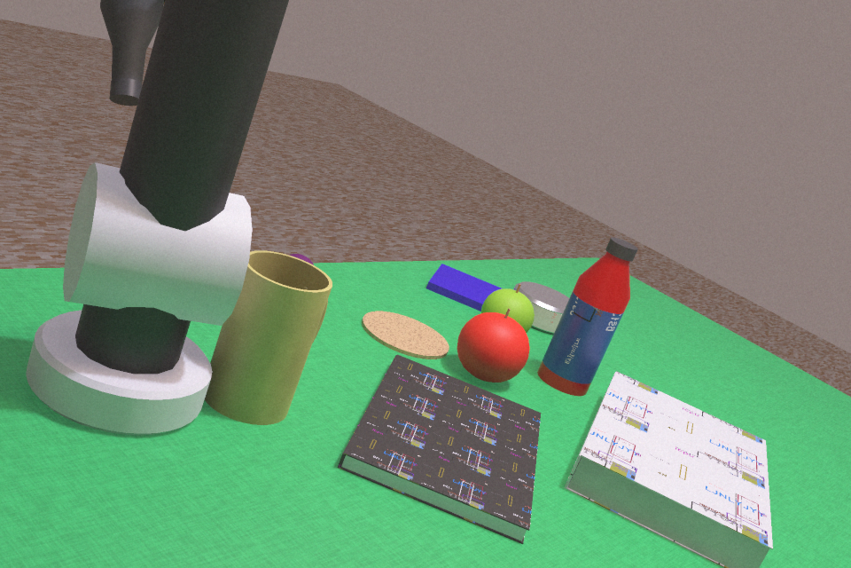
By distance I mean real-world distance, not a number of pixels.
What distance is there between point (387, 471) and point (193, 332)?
23.5cm

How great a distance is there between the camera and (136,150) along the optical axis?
61.2cm

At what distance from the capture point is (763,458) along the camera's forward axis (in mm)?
939

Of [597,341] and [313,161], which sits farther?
[313,161]

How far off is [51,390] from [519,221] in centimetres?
450.6

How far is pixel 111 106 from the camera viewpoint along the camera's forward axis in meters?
4.279

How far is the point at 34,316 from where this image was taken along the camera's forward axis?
2.475 feet

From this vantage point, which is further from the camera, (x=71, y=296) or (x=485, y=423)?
(x=485, y=423)

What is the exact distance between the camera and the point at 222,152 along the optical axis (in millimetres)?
615

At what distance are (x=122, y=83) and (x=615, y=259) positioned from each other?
0.516 metres

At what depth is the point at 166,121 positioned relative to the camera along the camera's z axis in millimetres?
597

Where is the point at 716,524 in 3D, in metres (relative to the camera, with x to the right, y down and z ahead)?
(0.235, 0.194, 0.774)

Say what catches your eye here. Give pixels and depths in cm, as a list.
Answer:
- bottle [589,321]: 98.2 cm
- tile [460,287]: 118.2 cm

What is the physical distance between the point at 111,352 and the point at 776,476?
0.699 meters

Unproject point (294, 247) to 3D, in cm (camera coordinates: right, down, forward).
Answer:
(-46.5, -13.1, 340.2)

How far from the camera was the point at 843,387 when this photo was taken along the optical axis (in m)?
4.305

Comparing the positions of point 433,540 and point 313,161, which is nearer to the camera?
point 433,540

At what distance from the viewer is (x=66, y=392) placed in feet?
2.076
